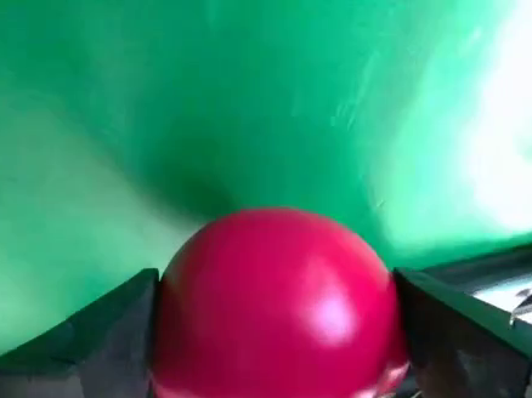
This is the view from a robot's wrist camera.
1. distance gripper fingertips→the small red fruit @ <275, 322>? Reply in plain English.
The separation between the fingertips and the small red fruit @ <275, 322> measures 28 mm.
